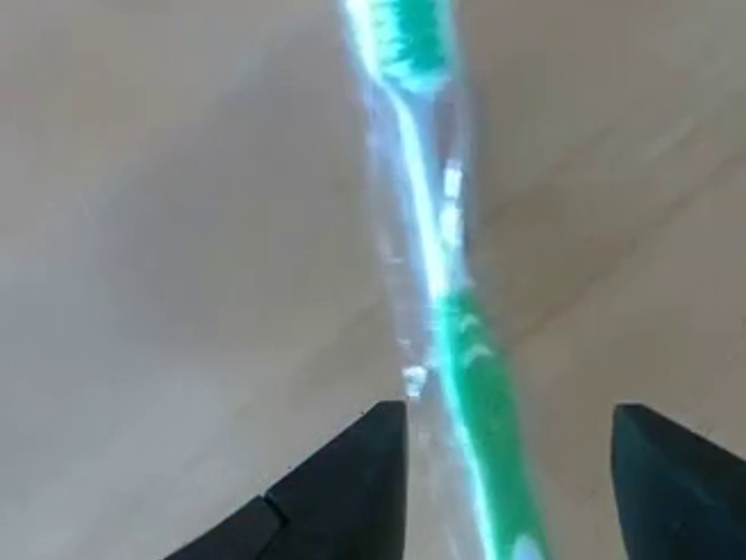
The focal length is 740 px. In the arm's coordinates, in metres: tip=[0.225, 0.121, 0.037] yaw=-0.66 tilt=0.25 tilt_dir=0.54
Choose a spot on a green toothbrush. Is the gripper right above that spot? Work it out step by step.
Green toothbrush: at (460, 360)
Going straight down, the gripper lands at: (481, 404)
Gap right in the image ≈ -0.005 m
Gap up in the image ≈ 0.009 m
Image right, in the arm's axes = (cos(yaw), sin(yaw)) = (cos(-0.66), sin(-0.66)) = (0.790, -0.613)
Image up, in the arm's axes = (-sin(yaw), cos(yaw)) = (0.613, 0.790)
Move = gap right * image right + gap up * image up = -0.005 * (0.790, -0.613) + 0.009 * (0.613, 0.790) = (0.002, 0.010) m
Target = tip + move = (0.225, 0.121) + (0.002, 0.010) = (0.227, 0.131) m
Distance to move = sqrt(0.002^2 + 0.010^2) = 0.010 m
Lined up (within 0.02 m)? 0.010 < 0.02, so yes
